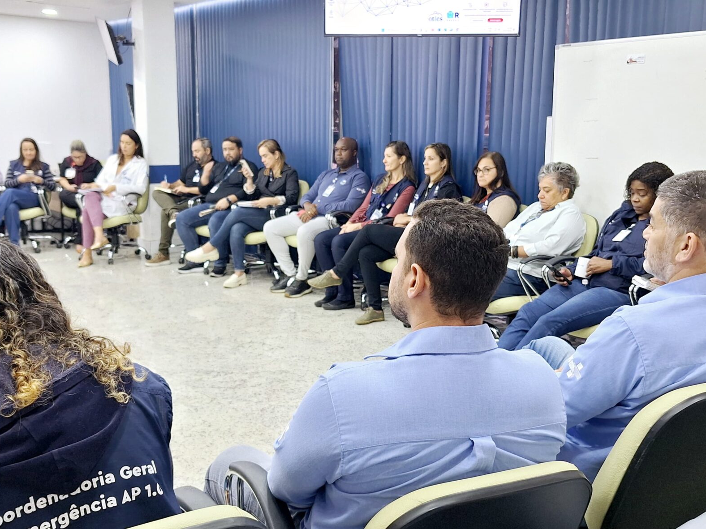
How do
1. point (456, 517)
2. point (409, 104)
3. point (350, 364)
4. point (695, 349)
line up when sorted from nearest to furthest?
1. point (456, 517)
2. point (350, 364)
3. point (695, 349)
4. point (409, 104)

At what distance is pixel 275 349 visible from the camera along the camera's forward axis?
454 cm

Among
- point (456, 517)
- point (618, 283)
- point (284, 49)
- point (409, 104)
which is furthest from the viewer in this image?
point (284, 49)

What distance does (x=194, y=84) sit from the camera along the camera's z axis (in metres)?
8.63

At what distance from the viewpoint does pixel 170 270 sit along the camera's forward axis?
699 centimetres

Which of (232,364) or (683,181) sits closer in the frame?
(683,181)

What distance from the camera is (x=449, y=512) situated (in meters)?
1.11

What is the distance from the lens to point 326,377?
1317mm

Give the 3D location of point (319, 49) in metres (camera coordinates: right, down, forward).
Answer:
(-0.30, -1.93, 6.81)

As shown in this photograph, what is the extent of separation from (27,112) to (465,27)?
6.37m

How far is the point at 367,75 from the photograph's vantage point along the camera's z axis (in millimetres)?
6392

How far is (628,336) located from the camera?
1675 mm

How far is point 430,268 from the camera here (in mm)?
1486

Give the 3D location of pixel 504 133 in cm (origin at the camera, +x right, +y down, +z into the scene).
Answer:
(108, -94, 545)

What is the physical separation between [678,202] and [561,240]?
8.30ft

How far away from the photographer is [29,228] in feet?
29.1

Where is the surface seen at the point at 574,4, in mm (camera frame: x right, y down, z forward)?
(1433, -1686, 4949)

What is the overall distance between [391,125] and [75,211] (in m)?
3.77

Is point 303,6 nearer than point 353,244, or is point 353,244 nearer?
point 353,244

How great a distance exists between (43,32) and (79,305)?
5.10m

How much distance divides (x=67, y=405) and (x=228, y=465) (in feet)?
1.73

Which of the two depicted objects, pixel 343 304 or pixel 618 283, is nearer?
pixel 618 283

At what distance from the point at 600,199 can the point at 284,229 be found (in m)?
2.61
